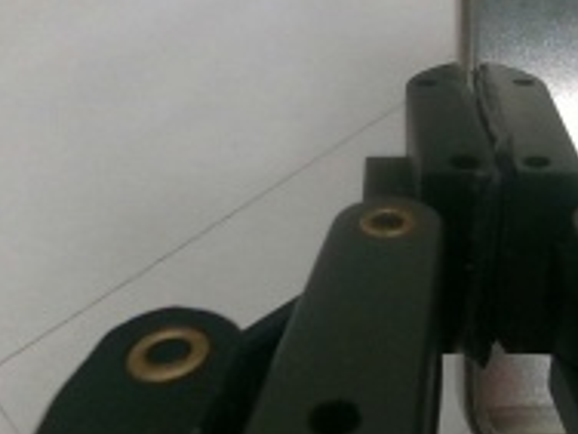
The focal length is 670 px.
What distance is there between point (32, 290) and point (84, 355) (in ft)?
0.083

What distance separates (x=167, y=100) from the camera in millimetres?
237

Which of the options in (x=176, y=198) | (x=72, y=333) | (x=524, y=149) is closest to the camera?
(x=524, y=149)

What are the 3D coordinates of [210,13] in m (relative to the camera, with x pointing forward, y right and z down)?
(0.261, -0.029, -0.078)

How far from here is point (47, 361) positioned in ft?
0.613

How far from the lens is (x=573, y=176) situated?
0.241ft

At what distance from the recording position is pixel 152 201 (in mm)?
213

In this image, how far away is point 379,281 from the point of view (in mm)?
66

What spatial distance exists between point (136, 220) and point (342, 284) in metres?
0.152

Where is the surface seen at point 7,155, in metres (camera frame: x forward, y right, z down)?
(0.225, -0.085, -0.020)

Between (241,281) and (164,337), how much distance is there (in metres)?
0.129

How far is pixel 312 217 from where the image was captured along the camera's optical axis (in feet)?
0.679

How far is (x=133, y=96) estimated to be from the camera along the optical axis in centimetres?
23.8

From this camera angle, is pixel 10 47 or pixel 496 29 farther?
pixel 10 47

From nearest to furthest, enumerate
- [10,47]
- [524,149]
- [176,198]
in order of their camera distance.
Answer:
[524,149] < [176,198] < [10,47]

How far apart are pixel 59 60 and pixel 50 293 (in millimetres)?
93

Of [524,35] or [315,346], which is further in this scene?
[524,35]

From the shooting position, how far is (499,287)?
80 millimetres

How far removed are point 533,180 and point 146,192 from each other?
6.19 inches

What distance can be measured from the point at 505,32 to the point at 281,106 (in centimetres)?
13.2

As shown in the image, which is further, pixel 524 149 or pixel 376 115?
pixel 376 115

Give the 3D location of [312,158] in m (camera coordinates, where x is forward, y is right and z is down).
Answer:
(0.220, 0.008, -0.019)

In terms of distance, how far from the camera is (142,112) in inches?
9.20
